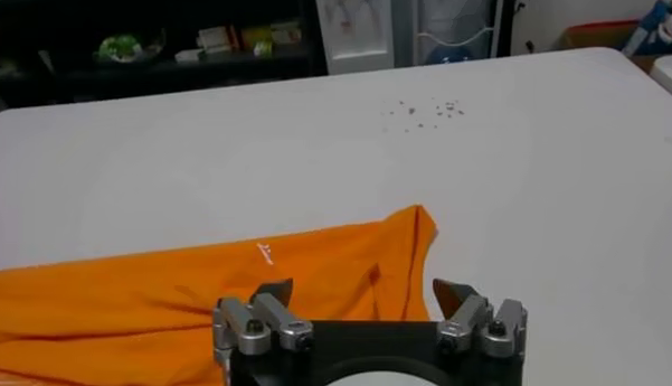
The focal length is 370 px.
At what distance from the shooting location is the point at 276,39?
184.1 centimetres

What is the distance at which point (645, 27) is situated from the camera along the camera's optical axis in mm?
1555

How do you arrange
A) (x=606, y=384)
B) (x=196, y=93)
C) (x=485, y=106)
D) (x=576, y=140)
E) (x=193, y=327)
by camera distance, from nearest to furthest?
(x=606, y=384) → (x=193, y=327) → (x=576, y=140) → (x=485, y=106) → (x=196, y=93)

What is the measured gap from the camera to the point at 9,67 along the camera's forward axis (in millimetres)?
2161

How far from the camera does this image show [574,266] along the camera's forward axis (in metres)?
0.310

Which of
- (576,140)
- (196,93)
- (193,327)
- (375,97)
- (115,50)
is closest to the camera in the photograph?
(193,327)

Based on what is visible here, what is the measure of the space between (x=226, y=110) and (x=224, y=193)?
0.229m

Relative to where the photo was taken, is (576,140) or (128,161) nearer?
(576,140)

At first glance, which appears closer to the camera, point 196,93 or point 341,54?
point 196,93

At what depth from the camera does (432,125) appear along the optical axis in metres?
0.506

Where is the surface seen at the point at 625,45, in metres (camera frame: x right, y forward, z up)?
(1.348, 1.662, 0.686)

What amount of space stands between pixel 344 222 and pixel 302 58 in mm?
1484

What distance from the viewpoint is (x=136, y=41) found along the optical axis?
1853 millimetres

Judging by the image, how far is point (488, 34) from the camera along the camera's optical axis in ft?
5.190

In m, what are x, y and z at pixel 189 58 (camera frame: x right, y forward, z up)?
(-0.731, 1.857, 0.670)

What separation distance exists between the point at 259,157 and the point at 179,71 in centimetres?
158.4

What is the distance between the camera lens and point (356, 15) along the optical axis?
1.526 metres

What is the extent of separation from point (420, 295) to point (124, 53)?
2.036 m

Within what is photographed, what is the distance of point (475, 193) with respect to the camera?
39.5cm

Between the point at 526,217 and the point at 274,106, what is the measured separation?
42.8cm

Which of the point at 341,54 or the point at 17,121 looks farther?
the point at 341,54

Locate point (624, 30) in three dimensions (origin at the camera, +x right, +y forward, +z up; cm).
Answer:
(136.4, 169.0, 76.5)

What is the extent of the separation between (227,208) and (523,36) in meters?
1.933
